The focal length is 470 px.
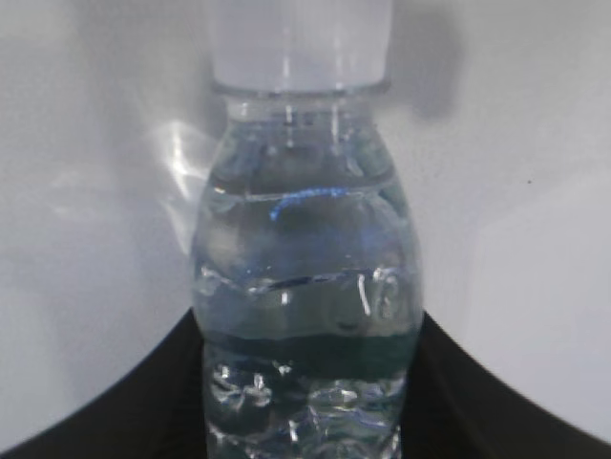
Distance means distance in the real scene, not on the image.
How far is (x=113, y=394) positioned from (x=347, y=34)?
94 millimetres

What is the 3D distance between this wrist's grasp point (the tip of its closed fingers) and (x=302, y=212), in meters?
0.03

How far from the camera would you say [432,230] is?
0.15 m

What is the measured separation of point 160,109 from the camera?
0.12m

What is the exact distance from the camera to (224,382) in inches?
3.79

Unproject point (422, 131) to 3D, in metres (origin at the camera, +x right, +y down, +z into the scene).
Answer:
(0.032, -0.023, 0.132)

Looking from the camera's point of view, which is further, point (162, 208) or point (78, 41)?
point (162, 208)

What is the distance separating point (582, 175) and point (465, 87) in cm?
5.2

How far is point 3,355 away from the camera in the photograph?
5.67 inches

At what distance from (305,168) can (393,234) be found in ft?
0.12

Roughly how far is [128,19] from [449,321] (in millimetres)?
136

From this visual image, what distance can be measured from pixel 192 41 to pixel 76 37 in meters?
0.03

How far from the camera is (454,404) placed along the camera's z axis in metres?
0.07

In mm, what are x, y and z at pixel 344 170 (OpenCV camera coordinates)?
(10, -11, 131)

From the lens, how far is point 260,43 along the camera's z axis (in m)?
0.12

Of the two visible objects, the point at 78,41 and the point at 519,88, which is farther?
the point at 519,88

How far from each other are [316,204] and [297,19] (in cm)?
4.6

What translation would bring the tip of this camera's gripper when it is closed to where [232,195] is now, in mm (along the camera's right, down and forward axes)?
(-19, -30, 6)

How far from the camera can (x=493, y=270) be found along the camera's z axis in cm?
15.9

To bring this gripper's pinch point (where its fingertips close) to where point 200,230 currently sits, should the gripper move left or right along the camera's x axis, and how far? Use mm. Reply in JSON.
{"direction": "left", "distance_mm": 29}

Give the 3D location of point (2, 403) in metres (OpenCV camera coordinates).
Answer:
(-0.099, 0.062, 0.152)

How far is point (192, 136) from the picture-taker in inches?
4.82

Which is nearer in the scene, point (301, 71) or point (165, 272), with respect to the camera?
point (301, 71)

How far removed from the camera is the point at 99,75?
113 mm

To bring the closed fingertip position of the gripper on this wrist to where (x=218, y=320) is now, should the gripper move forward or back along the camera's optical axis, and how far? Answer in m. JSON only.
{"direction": "back", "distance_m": 0.020}
